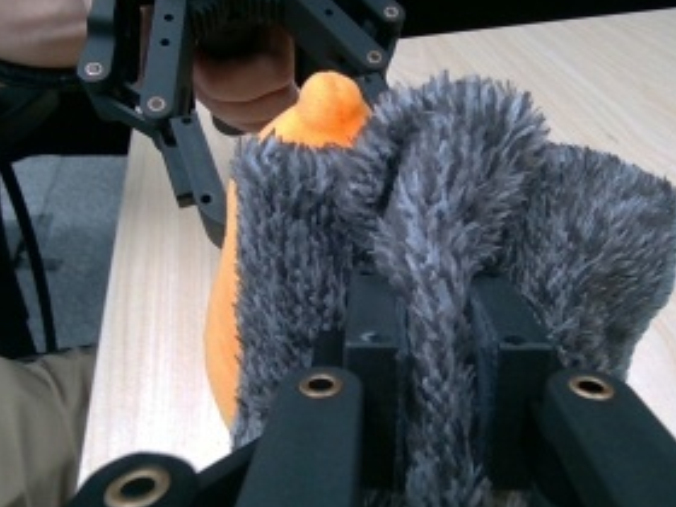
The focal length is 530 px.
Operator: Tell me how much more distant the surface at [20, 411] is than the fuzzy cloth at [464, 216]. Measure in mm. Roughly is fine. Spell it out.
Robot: two hundred forty-one millimetres
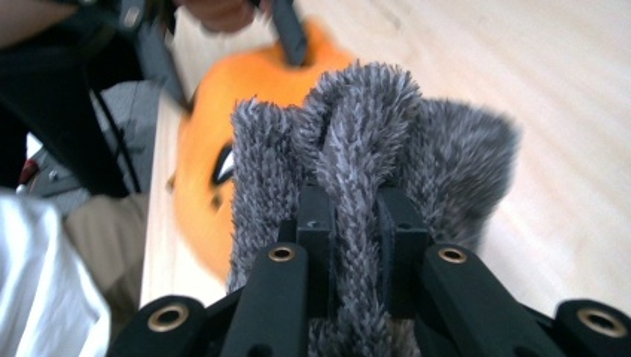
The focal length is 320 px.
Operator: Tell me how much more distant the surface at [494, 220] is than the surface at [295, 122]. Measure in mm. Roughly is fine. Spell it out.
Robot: one hundred six millimetres
